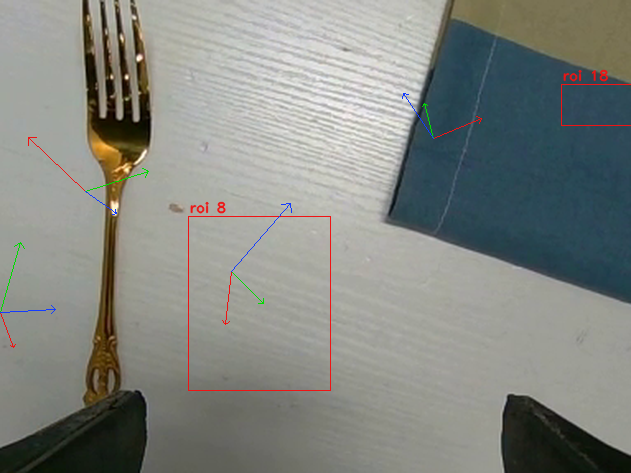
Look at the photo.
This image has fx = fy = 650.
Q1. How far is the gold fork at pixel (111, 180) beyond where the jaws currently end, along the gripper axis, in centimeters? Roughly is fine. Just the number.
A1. 15

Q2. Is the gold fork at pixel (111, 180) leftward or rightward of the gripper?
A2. left

